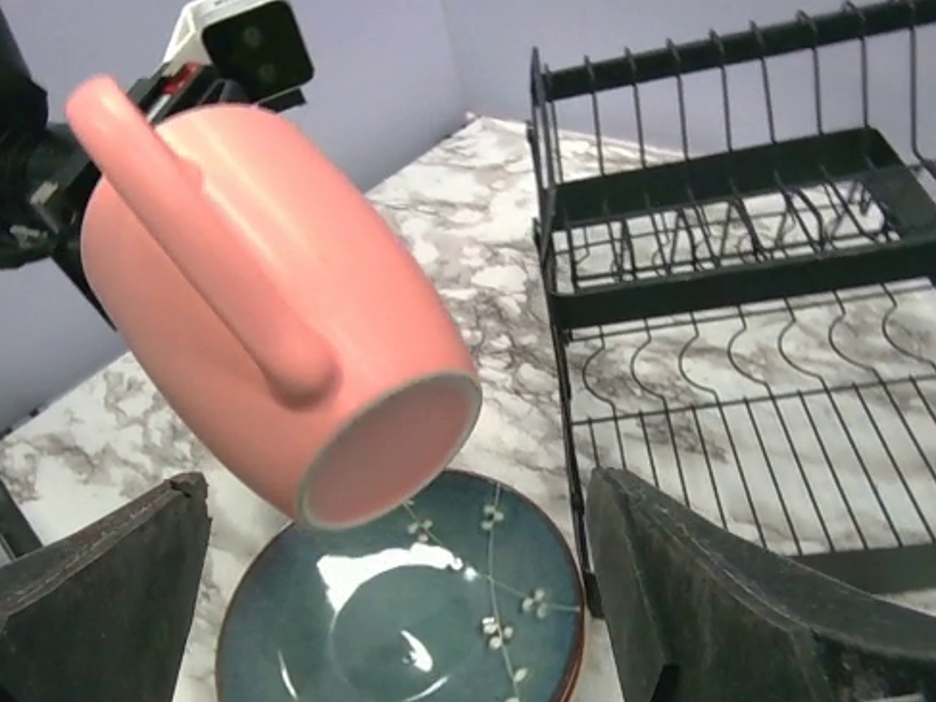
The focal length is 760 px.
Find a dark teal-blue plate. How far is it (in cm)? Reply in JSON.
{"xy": [400, 654], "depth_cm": 42.6}
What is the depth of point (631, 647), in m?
0.123
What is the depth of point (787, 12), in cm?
64.7
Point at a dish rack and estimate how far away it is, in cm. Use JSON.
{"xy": [794, 337], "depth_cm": 57.8}
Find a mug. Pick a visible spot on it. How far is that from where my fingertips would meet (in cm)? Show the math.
Where the fingertips would meet: at (401, 491), depth ≈ 14.9 cm
Mug: at (268, 300), depth ≈ 15.9 cm
Forward = object depth − fingertip depth = 15.9 − 14.9 = 1.0 cm
Right of the fingertips ≈ -2.9 cm
Down from the fingertips ≈ -3.9 cm
Total distance = √(forward² + right² + down²) = √(1.0² + (-2.9)² + (-3.9)²) = 5.0 cm
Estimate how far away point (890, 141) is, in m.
0.652
